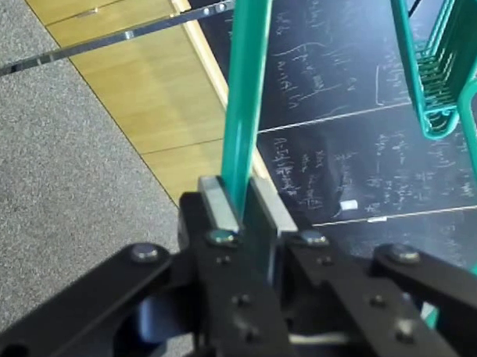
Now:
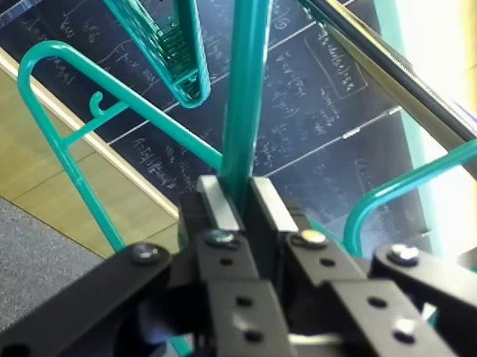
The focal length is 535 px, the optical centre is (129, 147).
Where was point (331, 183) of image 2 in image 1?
[454, 247]
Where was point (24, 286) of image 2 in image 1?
[130, 234]
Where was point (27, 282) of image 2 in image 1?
[134, 232]
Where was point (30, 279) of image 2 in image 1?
[136, 230]
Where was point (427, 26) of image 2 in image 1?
out of view
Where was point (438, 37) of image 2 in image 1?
out of view
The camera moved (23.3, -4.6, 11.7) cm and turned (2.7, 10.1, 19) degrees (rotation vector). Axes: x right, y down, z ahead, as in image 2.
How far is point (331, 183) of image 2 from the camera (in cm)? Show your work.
In image 1: (454, 247)
Lens distortion: small
With the camera's turn undone = (454, 247) rotated by (-2.7, -10.1, -19) degrees = (356, 175)
Parallax in x = 356 - 331 = 25 px
Pixels from centre = 356 - 129 = 227 px
Depth = (focal length * move right - pixels from centre * move ahead) / parallax = (535 * 23.3 - 227 * 11.7) / 25 = (12465.5 - 2655.9) / 25 = 9809.6 / 25 = 392.4 cm
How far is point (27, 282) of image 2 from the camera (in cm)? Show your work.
In image 1: (134, 232)
Lens distortion: small
With the camera's turn undone = (134, 232) rotated by (-2.7, -10.1, -19) degrees = (73, 268)
Parallax in x = 73 - 27 = 46 px
Pixels from centre = 73 - 129 = -56 px
Depth = (focal length * move right - pixels from centre * move ahead) / parallax = (535 * 23.3 - (-56) * 11.7) / 46 = (12465.5 - (-655.2)) / 46 = 13120.7 / 46 = 285.2 cm
